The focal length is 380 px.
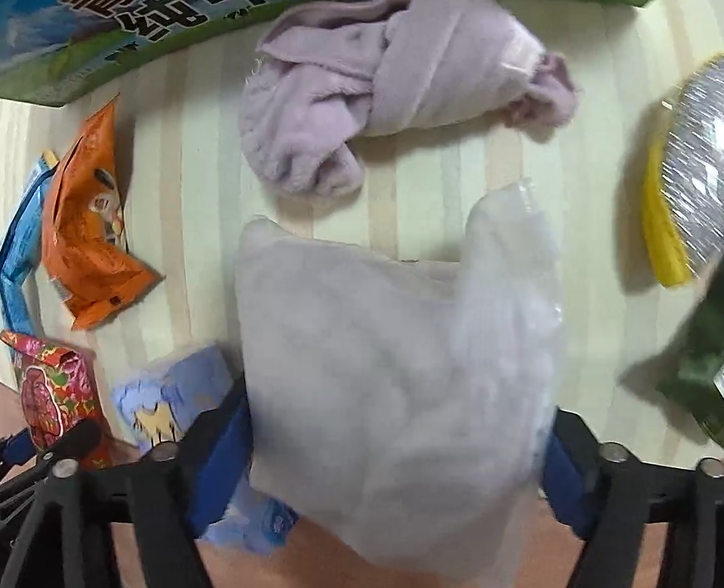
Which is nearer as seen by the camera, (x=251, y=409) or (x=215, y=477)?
(x=215, y=477)

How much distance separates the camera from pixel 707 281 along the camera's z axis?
92 mm

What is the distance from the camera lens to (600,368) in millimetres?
105

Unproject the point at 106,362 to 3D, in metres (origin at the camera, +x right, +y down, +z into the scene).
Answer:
(-0.126, 0.035, 0.153)

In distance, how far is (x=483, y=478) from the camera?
83 mm

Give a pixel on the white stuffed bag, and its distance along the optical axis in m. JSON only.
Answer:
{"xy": [391, 367], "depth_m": 0.088}

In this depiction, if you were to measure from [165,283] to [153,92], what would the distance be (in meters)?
0.077

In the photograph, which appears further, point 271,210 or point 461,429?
point 271,210

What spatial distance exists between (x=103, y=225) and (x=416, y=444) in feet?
0.498

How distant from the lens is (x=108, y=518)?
0.198 feet

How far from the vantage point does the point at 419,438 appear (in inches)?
3.38

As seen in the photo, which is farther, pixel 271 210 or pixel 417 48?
pixel 271 210

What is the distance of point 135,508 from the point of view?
0.179 feet

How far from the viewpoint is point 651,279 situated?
0.097 m

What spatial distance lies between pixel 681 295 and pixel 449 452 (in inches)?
3.72

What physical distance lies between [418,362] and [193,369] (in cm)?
9.1

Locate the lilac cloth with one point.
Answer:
[391, 84]

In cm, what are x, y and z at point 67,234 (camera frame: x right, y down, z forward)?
(-13.7, -2.5, 13.5)

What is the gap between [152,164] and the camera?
0.125 metres
